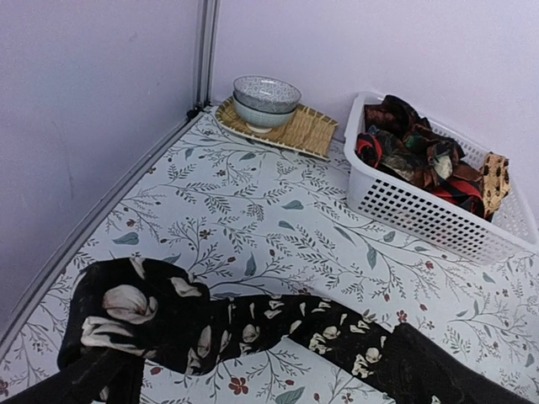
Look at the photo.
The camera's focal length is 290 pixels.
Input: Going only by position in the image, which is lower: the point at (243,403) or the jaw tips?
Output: the point at (243,403)
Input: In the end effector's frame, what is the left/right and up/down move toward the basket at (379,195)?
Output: right: 144 millimetres; down: 61 millimetres
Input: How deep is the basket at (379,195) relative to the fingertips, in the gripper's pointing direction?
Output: about 257 millimetres
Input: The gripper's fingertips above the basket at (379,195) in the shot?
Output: no
